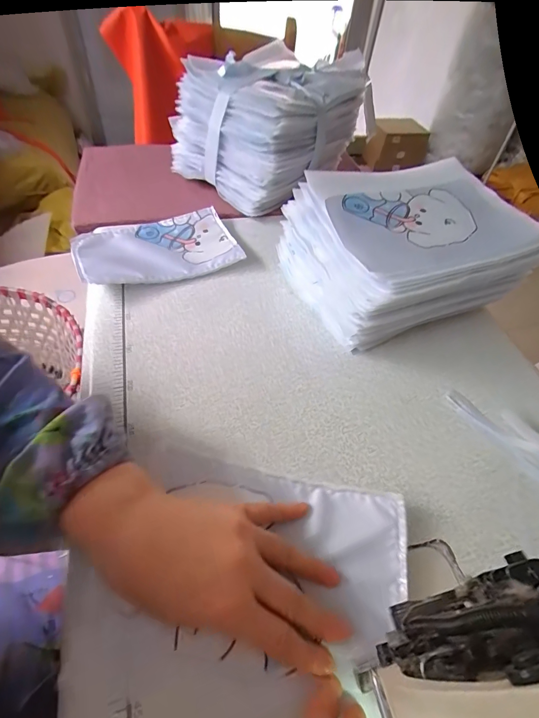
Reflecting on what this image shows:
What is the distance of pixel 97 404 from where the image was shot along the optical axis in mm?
267

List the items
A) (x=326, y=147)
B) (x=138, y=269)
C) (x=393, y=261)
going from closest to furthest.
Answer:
(x=393, y=261) → (x=138, y=269) → (x=326, y=147)

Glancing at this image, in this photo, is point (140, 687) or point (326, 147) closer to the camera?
point (140, 687)

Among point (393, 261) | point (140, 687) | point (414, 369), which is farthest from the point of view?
point (414, 369)

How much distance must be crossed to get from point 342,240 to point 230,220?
0.856ft

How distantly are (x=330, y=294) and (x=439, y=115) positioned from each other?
2348 millimetres

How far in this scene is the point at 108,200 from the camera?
26.96 inches

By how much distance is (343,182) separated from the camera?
0.43 m

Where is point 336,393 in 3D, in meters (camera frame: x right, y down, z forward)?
(0.071, 0.037, 0.389)

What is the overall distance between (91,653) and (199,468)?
0.447ft

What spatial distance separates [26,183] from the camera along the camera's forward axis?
141.9 cm

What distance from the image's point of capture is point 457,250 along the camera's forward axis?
382mm

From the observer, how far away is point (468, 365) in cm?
43.1

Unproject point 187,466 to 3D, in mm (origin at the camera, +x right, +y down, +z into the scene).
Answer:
(-71, 93, 318)

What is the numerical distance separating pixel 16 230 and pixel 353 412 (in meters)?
1.40

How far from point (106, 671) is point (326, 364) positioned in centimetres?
31.2

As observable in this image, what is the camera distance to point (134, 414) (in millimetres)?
358

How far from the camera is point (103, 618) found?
0.24 m

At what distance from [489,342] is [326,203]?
0.27 meters

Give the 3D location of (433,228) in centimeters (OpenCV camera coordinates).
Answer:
(18.1, -14.4, 40.6)

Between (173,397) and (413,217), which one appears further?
(413,217)

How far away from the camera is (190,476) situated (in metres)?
0.31

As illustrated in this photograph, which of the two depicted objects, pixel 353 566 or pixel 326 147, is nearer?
pixel 353 566
